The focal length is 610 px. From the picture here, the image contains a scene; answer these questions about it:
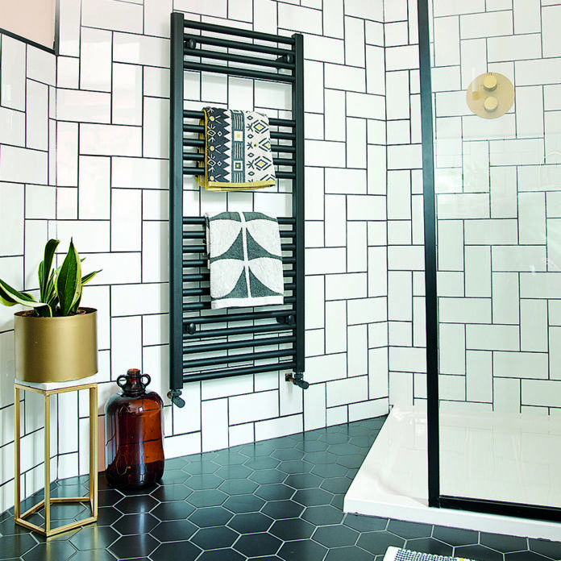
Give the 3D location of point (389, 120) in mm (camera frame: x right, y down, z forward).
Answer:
(477, -699, 2645)

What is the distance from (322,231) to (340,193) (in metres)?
0.19

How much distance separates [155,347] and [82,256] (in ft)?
1.32

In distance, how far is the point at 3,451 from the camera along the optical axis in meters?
1.75

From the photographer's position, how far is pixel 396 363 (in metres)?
2.67

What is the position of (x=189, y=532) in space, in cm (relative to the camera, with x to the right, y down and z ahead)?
(-24, 68, 163)

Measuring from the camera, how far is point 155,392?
1.97 metres

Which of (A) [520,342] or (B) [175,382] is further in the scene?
(B) [175,382]

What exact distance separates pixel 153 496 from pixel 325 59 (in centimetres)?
177

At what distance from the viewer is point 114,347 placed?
6.77 ft

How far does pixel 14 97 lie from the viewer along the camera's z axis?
1.78m

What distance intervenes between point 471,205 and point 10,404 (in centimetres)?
144

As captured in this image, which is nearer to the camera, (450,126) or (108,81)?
(450,126)

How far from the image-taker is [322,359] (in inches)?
98.2

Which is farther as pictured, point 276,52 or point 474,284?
point 276,52

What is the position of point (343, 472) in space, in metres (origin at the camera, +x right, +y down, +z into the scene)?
(0.21, 0.64, 2.03)

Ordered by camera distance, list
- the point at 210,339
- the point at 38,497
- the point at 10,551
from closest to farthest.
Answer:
the point at 10,551 < the point at 38,497 < the point at 210,339

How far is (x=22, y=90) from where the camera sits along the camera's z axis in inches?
71.2

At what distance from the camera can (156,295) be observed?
213 centimetres

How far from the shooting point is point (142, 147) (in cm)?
209

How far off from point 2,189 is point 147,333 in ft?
2.21

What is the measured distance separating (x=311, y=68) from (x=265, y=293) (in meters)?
0.95

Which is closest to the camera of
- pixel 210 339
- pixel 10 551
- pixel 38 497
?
pixel 10 551
